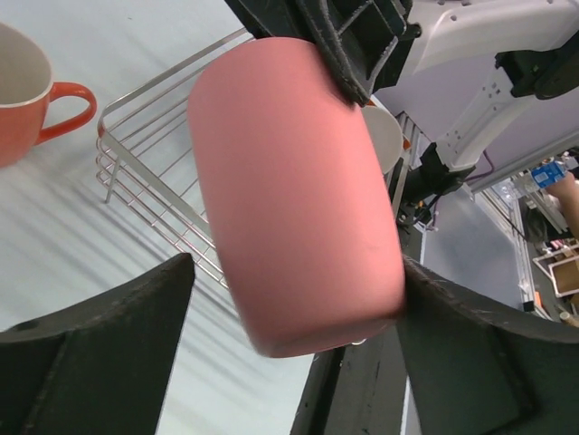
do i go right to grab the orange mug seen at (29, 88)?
no
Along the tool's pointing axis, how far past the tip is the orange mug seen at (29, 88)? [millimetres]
188
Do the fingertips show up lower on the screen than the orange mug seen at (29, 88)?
yes
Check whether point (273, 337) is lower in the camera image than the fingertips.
yes
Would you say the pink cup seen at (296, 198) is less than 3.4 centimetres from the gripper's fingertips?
no
